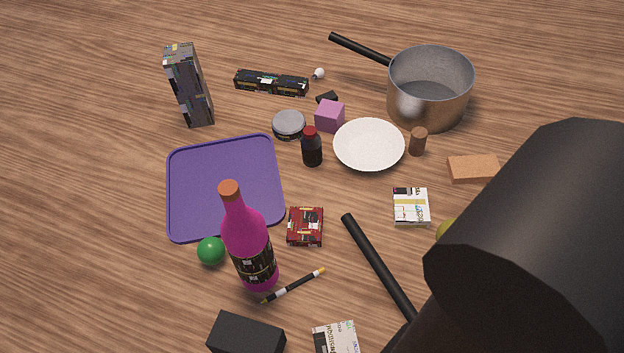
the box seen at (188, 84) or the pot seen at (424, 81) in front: the box
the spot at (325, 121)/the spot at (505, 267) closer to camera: the spot at (505, 267)
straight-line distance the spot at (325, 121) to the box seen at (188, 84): 32.9 cm
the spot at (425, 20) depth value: 135.1 cm
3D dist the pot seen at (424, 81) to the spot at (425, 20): 28.1 cm
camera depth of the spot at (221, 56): 130.7 cm
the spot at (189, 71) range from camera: 100.1 cm
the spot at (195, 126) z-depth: 113.5 cm
